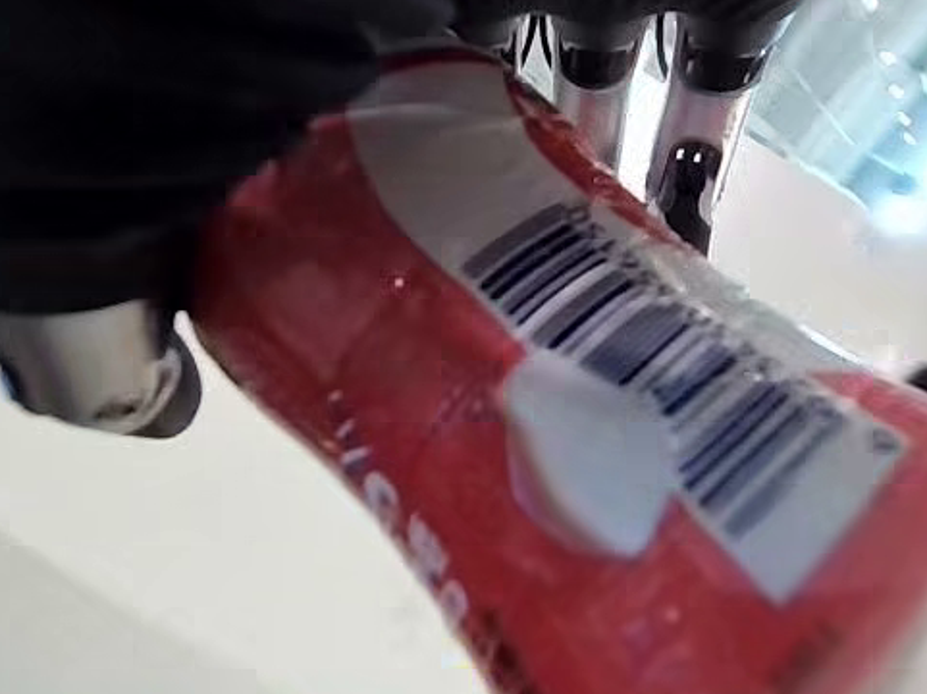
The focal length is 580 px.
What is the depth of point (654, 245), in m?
0.081
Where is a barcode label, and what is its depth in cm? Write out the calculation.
Pixel: (658, 365)
Edge pixels: (533, 216), (845, 528)
Size in pixels = √((845 − 533)² + (528 − 216)²) = 441 px
True size ≈ 5.0 cm
Depth = focal length × true size / size in pixels = 580 × 5.0 / 441 = 6.6 cm
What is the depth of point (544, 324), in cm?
7.4
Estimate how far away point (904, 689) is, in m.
0.062
